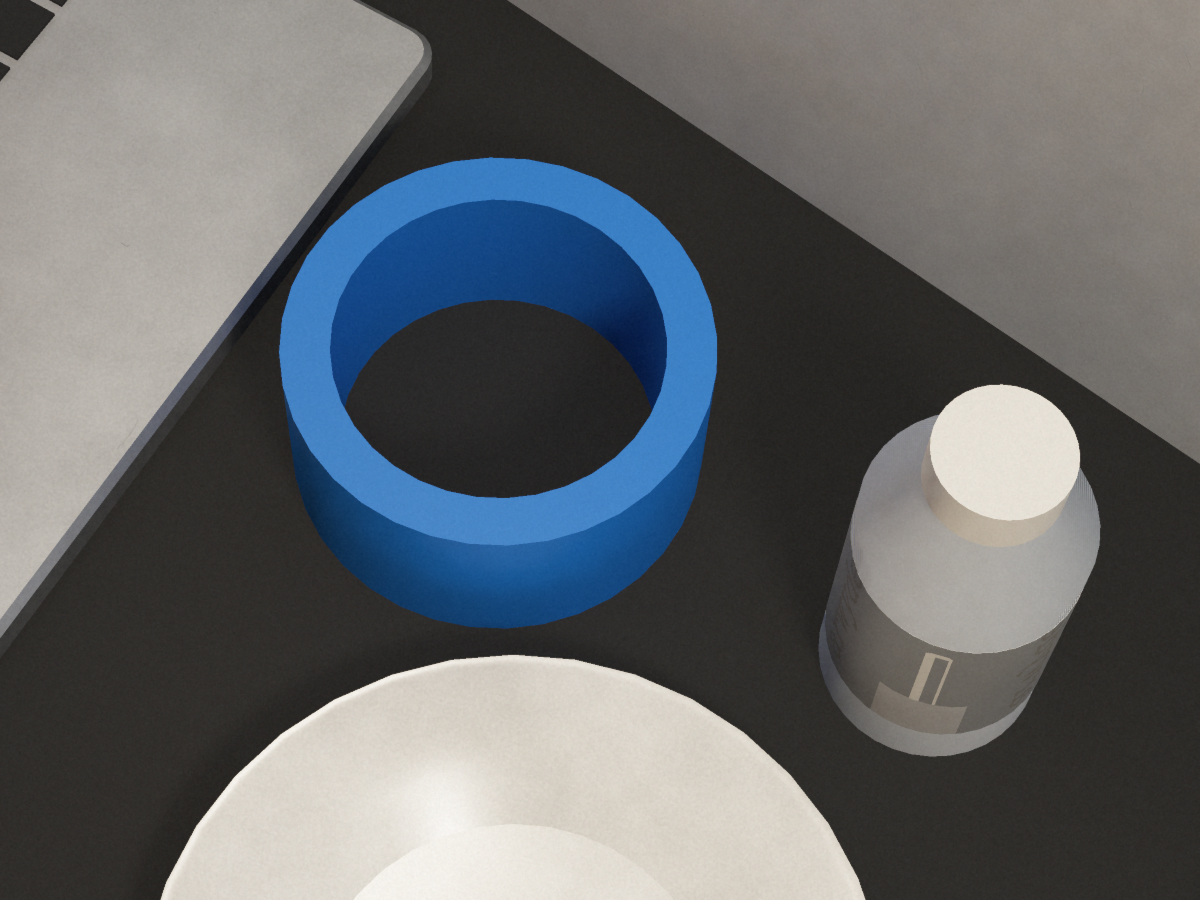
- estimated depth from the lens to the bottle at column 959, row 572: 57.3 centimeters
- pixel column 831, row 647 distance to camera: 63.9 centimeters
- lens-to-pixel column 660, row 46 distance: 70.1 centimeters
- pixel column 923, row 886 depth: 63.5 centimeters
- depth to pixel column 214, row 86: 70.5 centimeters
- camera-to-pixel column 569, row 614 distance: 65.9 centimeters
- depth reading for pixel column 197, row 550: 66.4 centimeters
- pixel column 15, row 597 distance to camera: 64.4 centimeters
